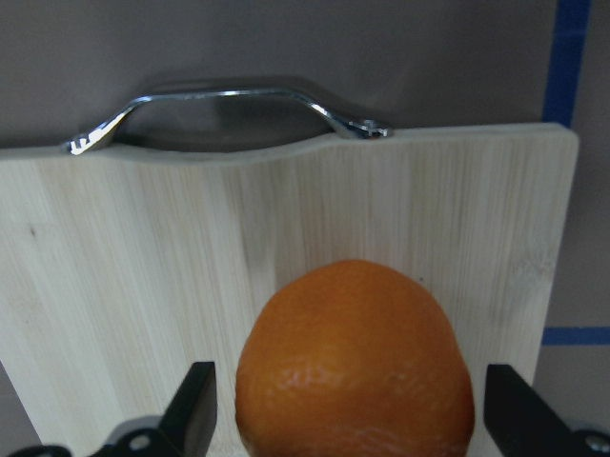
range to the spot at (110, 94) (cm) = 15.6
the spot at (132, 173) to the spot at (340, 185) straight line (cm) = 7.7
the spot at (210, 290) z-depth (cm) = 17.9
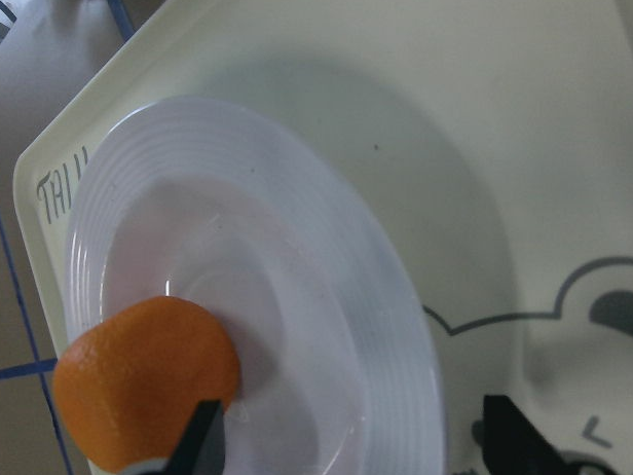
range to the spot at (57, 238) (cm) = 32.8
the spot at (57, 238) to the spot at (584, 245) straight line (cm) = 32.0
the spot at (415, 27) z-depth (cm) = 15.5
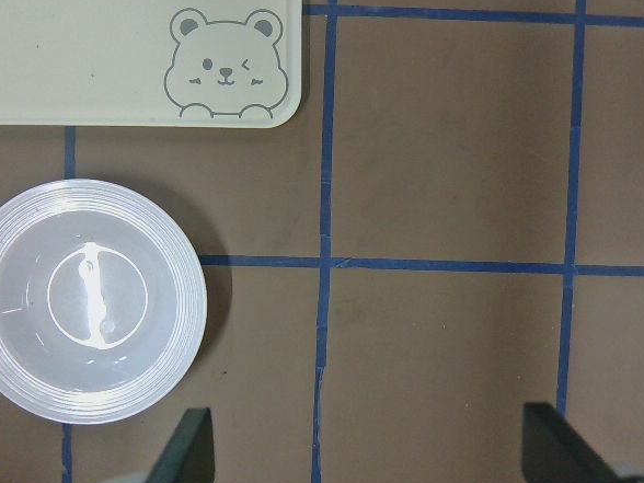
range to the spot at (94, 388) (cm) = 48.1
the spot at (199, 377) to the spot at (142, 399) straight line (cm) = 5.5
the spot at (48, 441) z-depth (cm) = 50.5
